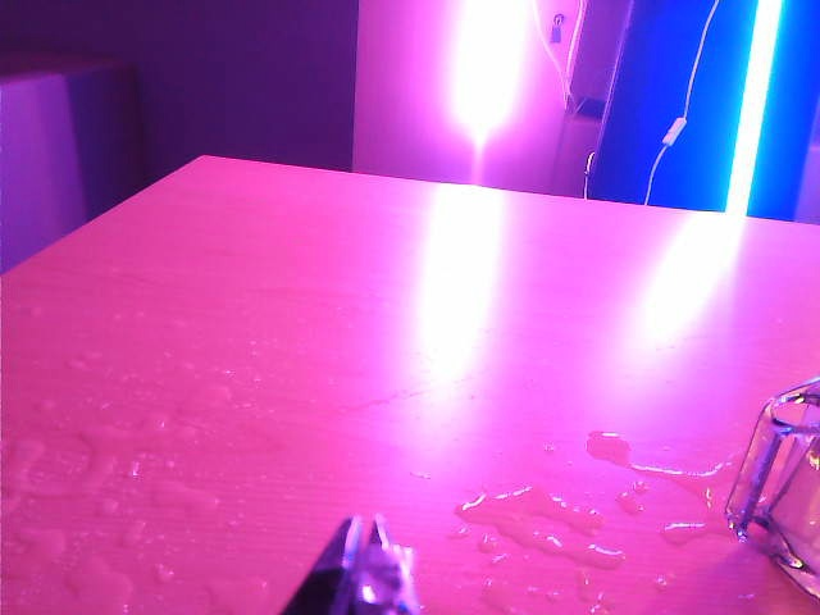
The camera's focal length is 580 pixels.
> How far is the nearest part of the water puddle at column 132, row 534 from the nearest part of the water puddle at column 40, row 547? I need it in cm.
2.4
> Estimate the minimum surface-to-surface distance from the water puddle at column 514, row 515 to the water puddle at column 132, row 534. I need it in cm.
15.7
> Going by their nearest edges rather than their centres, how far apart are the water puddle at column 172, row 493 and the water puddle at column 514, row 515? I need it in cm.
12.5
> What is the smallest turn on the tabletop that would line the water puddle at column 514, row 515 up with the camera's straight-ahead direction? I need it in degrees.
69
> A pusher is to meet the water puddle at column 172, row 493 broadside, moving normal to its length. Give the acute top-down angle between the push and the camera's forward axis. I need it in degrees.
20
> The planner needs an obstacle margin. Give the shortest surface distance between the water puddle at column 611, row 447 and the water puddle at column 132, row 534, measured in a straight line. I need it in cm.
25.6
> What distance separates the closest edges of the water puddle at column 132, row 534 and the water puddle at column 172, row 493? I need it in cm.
1.3
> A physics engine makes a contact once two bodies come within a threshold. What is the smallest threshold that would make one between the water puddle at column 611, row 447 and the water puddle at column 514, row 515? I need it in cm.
5.2
